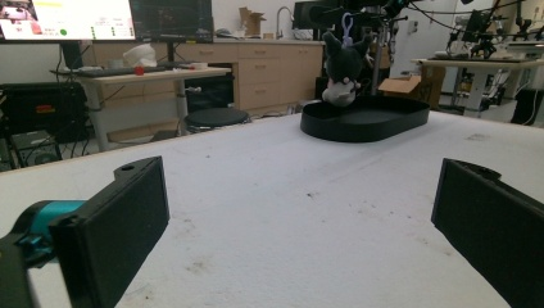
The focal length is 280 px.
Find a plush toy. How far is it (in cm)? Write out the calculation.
Location: (347, 54)
Endpoints: (340, 106), (346, 43)
Span in pixels = sqrt((346 - 340)^2 + (106 - 43)^2) = 63 px
Real span: about 11.8 cm
Depth = focal length * real span / span in pixels = 280 * 11.8 / 63 = 52.4 cm
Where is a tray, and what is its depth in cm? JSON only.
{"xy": [368, 125], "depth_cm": 41.1}
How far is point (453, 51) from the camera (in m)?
2.13
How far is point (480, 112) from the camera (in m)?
1.98
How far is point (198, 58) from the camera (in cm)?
251.2
